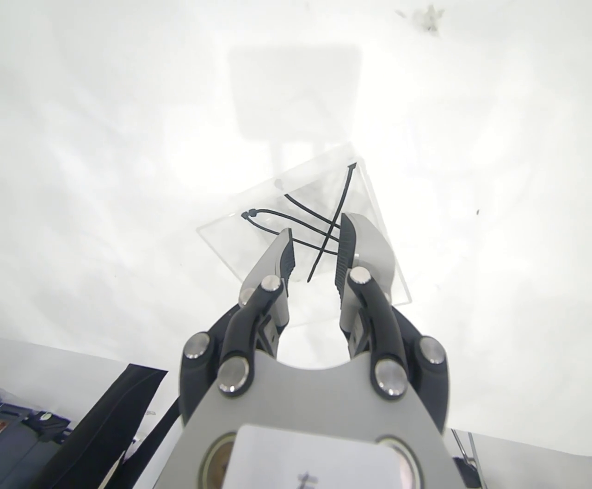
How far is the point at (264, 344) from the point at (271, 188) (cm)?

10 cm

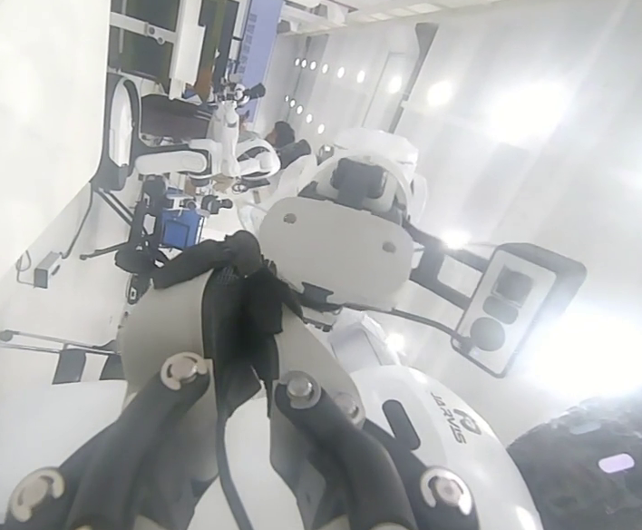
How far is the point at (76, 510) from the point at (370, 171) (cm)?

17 cm

